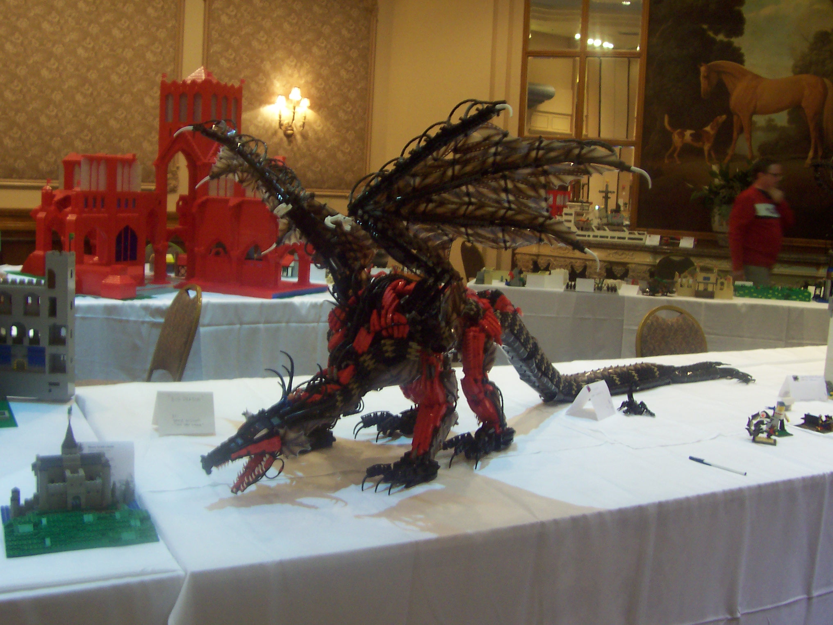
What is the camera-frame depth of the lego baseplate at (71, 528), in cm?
154.4
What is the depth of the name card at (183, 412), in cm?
224.3
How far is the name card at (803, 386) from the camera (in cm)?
295.1
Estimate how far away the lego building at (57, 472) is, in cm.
158.3
